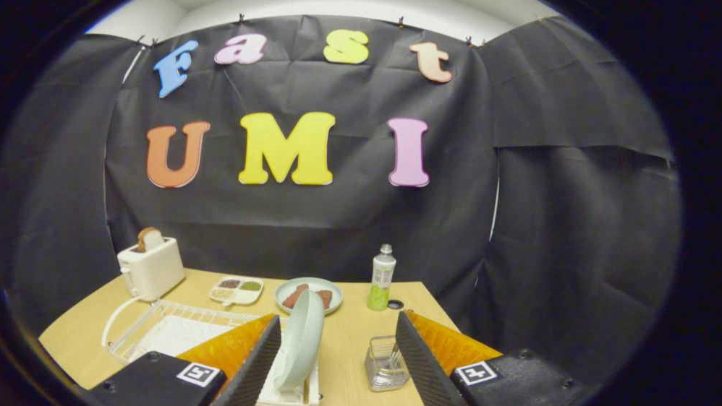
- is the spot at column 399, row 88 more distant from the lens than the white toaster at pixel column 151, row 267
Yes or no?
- yes
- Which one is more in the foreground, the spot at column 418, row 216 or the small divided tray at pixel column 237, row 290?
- the small divided tray at pixel column 237, row 290
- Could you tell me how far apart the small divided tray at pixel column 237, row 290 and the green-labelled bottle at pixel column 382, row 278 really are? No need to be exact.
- about 433 millimetres
